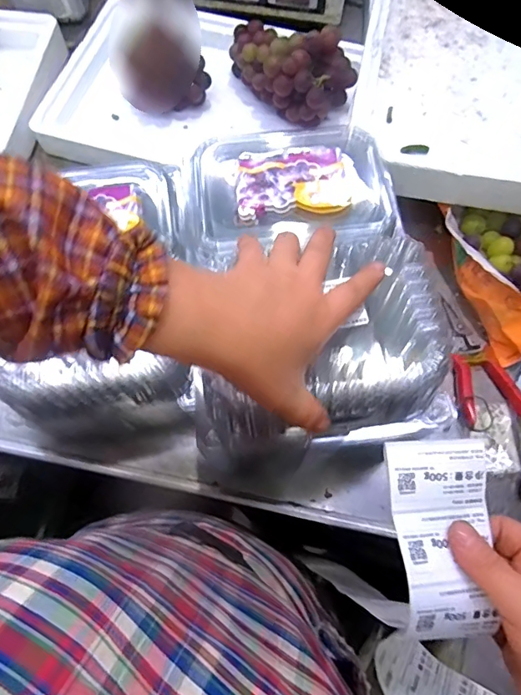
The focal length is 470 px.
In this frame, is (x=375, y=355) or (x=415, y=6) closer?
(x=375, y=355)

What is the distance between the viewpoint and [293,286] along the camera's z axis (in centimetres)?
29.8

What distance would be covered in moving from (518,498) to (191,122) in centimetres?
65.9

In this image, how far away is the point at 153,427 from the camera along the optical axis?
53.2 cm

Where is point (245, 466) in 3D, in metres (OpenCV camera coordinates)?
(-0.017, 0.136, 0.534)

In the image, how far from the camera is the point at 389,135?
60.3cm

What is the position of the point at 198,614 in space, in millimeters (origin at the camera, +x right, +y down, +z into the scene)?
(-32, 137, 241)

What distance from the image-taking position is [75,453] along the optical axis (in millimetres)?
533

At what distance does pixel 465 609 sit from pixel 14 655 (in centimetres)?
24.5

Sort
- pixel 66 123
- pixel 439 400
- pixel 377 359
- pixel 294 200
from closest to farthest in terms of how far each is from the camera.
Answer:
1. pixel 377 359
2. pixel 439 400
3. pixel 294 200
4. pixel 66 123

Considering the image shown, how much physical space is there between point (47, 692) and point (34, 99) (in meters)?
0.74

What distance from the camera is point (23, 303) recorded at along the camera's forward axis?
0.21m

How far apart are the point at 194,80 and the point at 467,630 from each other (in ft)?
2.35

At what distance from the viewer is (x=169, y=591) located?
241 millimetres

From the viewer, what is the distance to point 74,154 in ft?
2.27

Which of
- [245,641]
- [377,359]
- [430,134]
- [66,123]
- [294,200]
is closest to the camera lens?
[245,641]

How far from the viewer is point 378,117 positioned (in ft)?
2.01

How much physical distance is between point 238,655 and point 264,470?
305 mm

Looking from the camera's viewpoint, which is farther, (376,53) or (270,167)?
(376,53)

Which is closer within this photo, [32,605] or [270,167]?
[32,605]

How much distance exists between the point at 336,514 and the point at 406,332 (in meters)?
0.26

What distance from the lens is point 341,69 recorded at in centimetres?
63.5

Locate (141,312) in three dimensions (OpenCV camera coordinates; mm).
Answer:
(-56, -16, 220)
